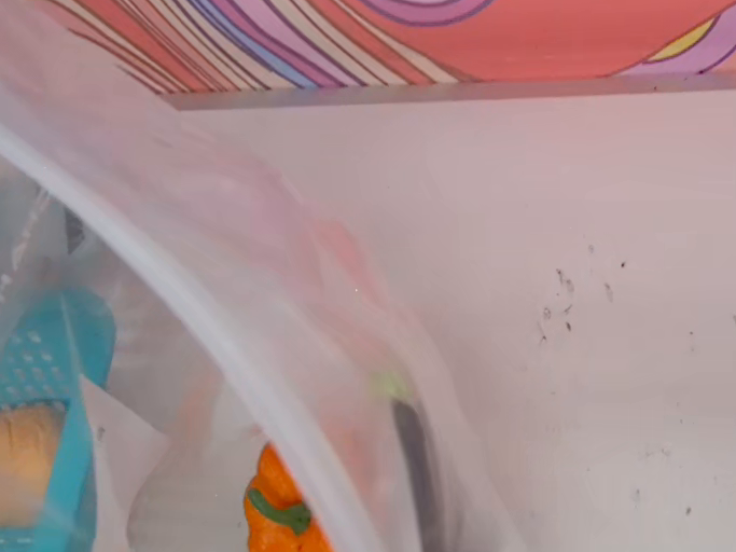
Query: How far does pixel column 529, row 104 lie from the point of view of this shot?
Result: The camera is 53.5 centimetres from pixel column 529, row 104.
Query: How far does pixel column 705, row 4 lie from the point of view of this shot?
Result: The camera is 49.9 centimetres from pixel column 705, row 4.
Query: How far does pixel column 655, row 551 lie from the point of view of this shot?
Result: The camera is 36.1 centimetres from pixel column 655, row 551.
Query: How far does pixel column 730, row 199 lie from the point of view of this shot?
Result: The camera is 45.9 centimetres from pixel column 730, row 199.
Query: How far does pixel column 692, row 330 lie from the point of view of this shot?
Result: The camera is 41.7 centimetres from pixel column 692, row 330.
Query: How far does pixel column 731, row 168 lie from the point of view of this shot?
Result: The camera is 47.1 centimetres from pixel column 731, row 168.
